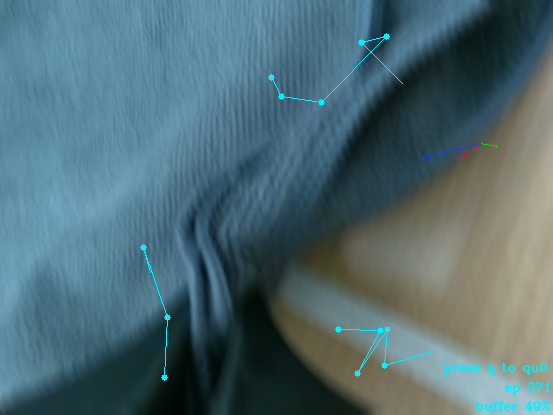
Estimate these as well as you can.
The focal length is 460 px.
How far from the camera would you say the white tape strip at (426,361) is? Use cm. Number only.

12.7

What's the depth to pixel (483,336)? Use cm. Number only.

12.0

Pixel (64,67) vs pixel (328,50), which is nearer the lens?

pixel (328,50)

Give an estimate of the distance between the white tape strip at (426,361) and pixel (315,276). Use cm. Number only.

4.0

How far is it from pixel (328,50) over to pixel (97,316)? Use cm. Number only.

11.3

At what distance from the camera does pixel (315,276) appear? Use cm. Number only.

14.5

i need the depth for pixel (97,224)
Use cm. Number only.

15.6

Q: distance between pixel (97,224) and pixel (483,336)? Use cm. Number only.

12.4

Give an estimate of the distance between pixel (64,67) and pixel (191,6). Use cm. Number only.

6.6

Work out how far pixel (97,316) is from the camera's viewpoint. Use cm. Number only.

15.2

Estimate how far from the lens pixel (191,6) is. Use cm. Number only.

16.0

